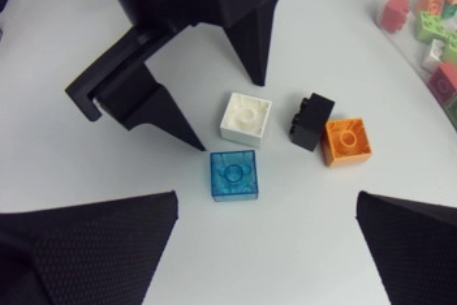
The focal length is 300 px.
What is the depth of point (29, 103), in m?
0.238
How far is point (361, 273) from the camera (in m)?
0.191
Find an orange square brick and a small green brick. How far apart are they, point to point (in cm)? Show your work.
Orange square brick: at (348, 150), depth ~ 22.0 cm
Small green brick: at (431, 31), depth ~ 23.5 cm
Offset in the image plane ~ 13.7 cm
Depth offset = 23.5 - 22.0 = 1.5 cm
Straight-line distance = sqrt(offset in the image plane**2 + depth offset**2) = sqrt(13.7**2 + 1.5**2) = 13.8 cm
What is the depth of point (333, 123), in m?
0.221
